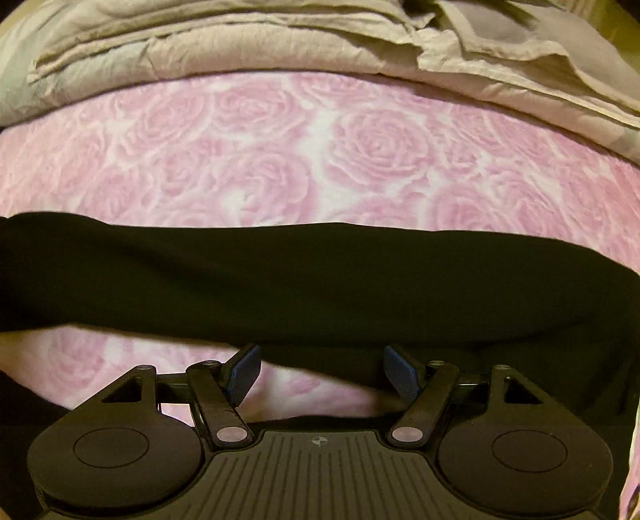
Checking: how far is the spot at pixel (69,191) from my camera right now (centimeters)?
28.2

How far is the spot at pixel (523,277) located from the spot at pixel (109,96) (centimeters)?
65.5

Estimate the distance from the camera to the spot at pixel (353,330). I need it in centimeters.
18.6

